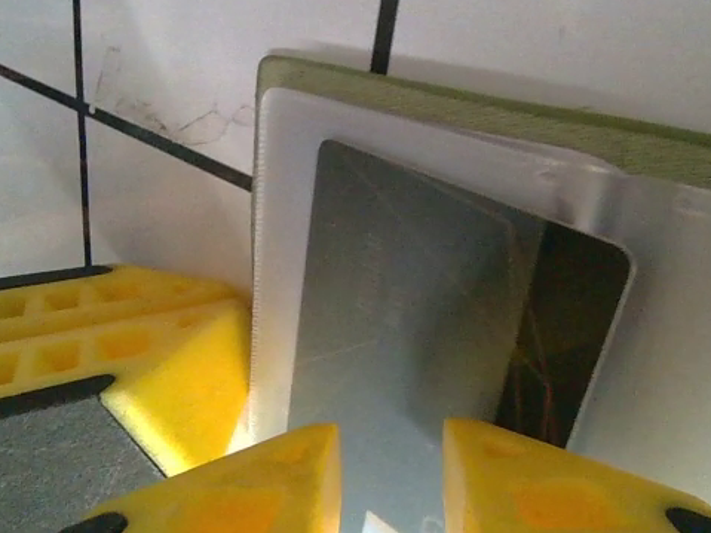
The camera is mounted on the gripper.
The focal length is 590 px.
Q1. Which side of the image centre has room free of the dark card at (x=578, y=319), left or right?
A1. left

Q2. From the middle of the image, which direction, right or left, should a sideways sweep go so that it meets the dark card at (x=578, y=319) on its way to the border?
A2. right

